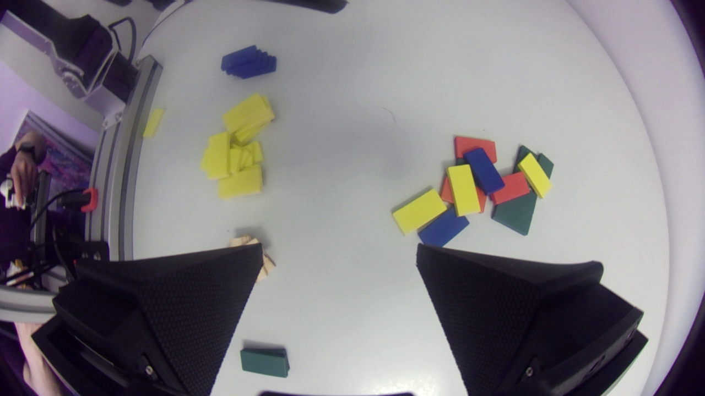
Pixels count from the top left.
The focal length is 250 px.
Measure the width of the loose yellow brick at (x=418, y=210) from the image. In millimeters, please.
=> 23 mm
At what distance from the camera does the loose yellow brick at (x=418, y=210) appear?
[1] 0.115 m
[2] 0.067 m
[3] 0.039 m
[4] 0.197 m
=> [4]
